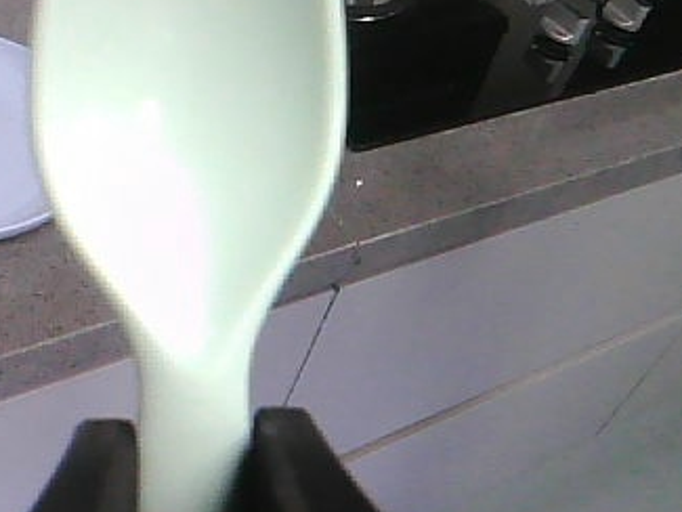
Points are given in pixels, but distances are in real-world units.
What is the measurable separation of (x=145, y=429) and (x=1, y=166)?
2.018ft

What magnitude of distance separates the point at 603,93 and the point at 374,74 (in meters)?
0.231

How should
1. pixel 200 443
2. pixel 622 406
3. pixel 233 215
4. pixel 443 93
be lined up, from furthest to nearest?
pixel 622 406 → pixel 443 93 → pixel 233 215 → pixel 200 443

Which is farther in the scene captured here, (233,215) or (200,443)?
(233,215)

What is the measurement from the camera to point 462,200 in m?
0.832

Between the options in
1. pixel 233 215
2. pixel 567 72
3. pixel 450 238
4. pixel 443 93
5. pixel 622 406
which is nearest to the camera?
pixel 233 215

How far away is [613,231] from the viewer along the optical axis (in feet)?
3.497

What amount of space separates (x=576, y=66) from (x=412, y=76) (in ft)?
0.611

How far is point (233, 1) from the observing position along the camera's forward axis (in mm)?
143

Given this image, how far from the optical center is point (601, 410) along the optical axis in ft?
5.220

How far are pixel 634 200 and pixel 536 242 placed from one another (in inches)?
4.93

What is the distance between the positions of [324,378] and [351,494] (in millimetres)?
819

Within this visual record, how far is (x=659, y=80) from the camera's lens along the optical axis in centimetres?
105.7

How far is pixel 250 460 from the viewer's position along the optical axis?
110 mm

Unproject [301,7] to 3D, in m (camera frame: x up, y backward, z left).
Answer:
(0.034, -0.140, 0.005)

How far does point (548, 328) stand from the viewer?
1.174m

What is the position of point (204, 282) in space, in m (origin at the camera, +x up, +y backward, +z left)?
(-0.003, -0.130, 0.017)

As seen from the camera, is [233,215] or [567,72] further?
[567,72]

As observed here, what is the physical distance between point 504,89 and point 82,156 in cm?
85.7

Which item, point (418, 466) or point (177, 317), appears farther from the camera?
point (418, 466)

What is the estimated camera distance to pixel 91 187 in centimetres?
13.2

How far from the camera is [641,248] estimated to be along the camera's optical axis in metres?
1.151

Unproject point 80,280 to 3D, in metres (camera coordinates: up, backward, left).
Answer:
(-0.015, -0.649, 0.165)
